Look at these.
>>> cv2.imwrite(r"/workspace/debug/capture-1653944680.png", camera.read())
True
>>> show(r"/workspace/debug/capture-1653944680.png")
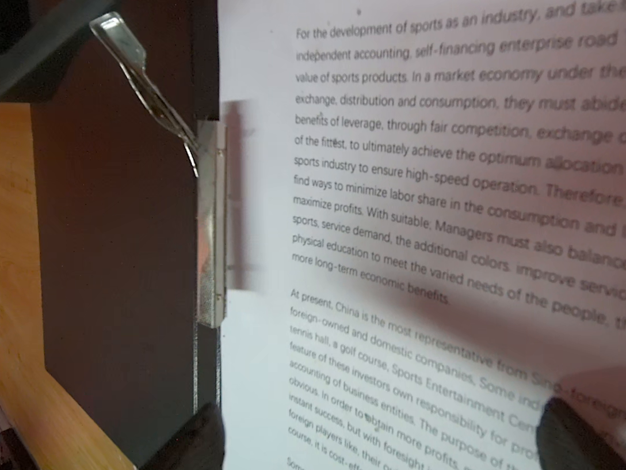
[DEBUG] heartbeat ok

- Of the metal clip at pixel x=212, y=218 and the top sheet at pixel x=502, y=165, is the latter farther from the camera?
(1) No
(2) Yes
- (1)
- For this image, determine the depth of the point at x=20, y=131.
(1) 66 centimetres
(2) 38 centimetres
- (2)
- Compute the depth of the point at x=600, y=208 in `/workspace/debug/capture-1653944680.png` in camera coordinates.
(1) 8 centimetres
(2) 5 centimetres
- (1)
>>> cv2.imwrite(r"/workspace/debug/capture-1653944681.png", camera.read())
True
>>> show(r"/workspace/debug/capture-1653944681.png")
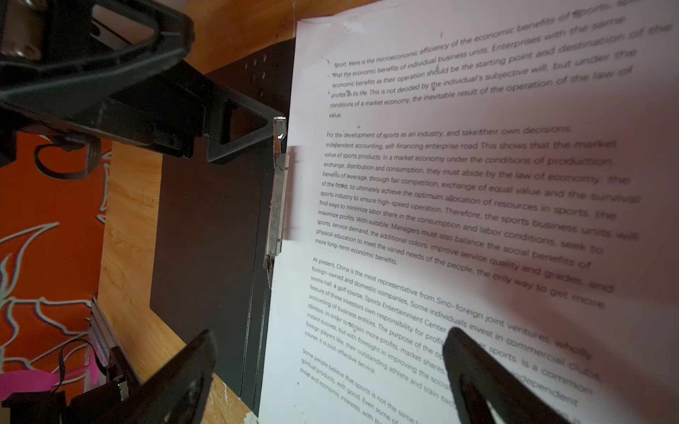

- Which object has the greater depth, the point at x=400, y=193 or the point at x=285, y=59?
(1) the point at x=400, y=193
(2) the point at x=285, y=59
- (2)
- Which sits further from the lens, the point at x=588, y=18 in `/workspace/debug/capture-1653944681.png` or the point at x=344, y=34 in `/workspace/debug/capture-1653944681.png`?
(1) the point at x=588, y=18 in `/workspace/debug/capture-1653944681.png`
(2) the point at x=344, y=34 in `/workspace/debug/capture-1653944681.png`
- (2)
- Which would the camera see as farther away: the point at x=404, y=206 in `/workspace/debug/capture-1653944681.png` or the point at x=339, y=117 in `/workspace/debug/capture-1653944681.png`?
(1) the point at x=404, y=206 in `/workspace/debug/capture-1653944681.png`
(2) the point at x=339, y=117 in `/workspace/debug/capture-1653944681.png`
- (2)
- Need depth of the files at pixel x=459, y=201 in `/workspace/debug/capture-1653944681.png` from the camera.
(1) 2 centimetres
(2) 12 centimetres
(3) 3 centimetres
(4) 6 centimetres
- (2)
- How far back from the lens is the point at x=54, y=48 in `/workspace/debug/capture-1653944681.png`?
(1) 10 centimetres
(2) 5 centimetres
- (1)
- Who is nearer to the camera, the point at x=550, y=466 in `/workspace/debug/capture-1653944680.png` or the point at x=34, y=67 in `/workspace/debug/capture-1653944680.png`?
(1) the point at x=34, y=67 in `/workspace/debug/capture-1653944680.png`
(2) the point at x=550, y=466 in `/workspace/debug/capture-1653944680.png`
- (2)
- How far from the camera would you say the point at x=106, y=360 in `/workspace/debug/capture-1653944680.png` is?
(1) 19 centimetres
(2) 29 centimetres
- (2)
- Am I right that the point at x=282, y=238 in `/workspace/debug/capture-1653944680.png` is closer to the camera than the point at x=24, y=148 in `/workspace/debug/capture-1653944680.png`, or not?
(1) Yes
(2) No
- (1)
